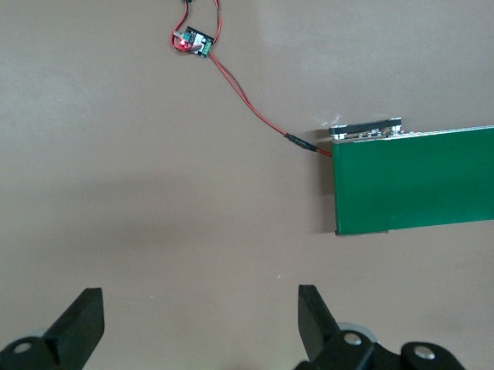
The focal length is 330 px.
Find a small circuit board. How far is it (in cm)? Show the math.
Pixel: (199, 41)
Opposite edges: (182, 35), (210, 49)
Span in pixels = sqrt((210 - 182)^2 + (49 - 35)^2) = 31 px
Actual span: about 5.0 cm
Distance = focal length * actual span / span in pixels = 330 * 5.0 / 31 = 53.2 cm
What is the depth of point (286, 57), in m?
0.552
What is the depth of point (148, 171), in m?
0.595
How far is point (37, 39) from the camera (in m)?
0.559
